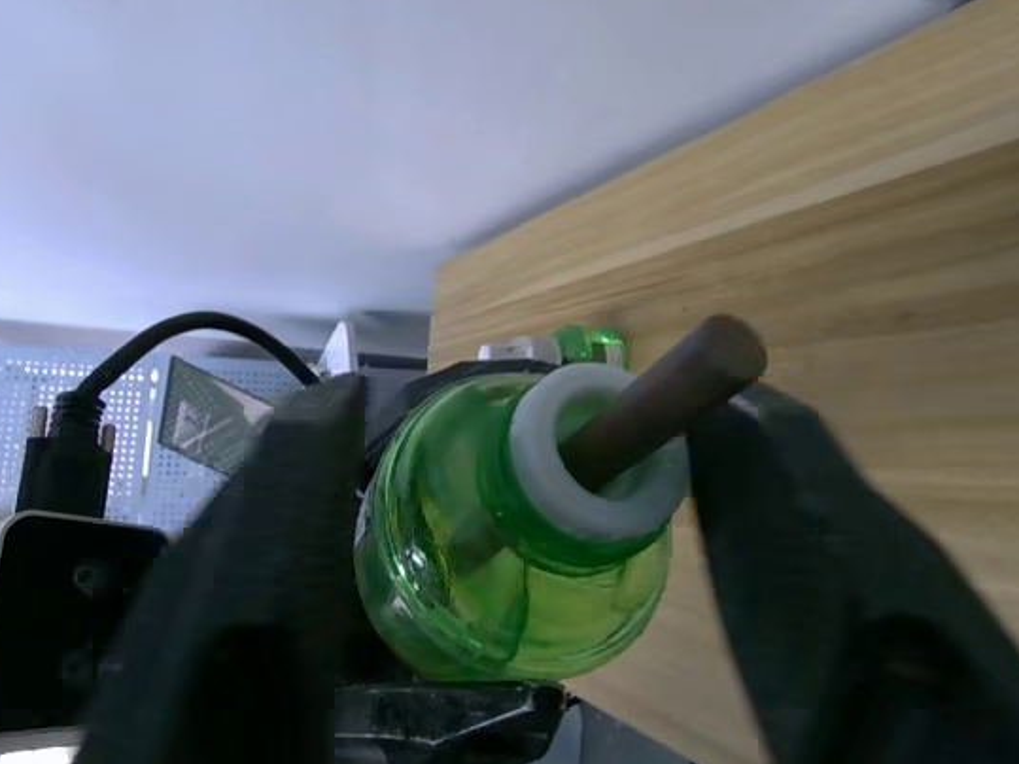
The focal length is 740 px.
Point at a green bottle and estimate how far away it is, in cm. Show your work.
Position in the image: (562, 585)
Opposite edges: (521, 375), (521, 677)
Size in pixels = 677 - 375 = 302 px
True size ≈ 3.7 cm
Depth = focal length · true size / size in pixels = 740 · 3.7 / 302 = 9.1 cm
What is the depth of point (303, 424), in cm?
7.8
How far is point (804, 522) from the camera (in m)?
0.07
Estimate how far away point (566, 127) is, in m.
0.40
